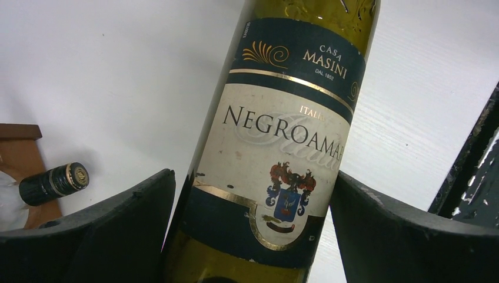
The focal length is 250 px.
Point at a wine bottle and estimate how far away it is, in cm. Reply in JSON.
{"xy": [246, 223], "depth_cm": 9.9}
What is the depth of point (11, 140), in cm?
24.7
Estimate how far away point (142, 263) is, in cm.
10.2
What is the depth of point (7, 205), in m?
0.231
